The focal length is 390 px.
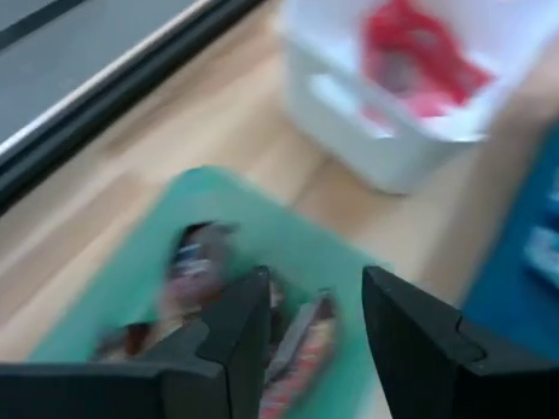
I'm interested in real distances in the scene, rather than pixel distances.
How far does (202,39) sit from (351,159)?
152 millimetres

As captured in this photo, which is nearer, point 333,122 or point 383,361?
point 383,361

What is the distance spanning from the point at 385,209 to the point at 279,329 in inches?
4.59

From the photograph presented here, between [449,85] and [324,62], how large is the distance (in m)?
0.150

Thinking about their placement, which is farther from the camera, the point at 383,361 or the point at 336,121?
the point at 336,121

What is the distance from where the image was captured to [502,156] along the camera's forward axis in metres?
0.310

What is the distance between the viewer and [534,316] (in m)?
0.256

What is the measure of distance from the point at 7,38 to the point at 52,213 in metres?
1.347

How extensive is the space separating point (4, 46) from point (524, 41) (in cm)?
145.6

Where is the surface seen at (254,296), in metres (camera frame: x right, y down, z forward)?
(-0.005, 0.019, 0.085)

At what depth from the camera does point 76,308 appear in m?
0.219

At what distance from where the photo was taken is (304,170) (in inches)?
11.01

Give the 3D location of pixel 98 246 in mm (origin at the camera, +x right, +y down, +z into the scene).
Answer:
(-110, 23, 237)

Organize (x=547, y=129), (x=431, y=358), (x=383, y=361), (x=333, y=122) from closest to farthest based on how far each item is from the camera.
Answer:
1. (x=431, y=358)
2. (x=383, y=361)
3. (x=333, y=122)
4. (x=547, y=129)

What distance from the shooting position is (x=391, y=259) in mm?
260

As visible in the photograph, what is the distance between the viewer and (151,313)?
0.224 meters

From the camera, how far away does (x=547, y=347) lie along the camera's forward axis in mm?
249

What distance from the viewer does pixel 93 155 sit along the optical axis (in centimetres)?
26.2

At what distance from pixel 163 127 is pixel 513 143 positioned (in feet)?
0.907

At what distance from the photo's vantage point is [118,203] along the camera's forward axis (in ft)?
0.823

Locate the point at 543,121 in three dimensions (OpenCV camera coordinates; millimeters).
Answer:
(227, -76, 332)

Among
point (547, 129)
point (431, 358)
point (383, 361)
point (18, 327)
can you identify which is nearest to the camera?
point (431, 358)
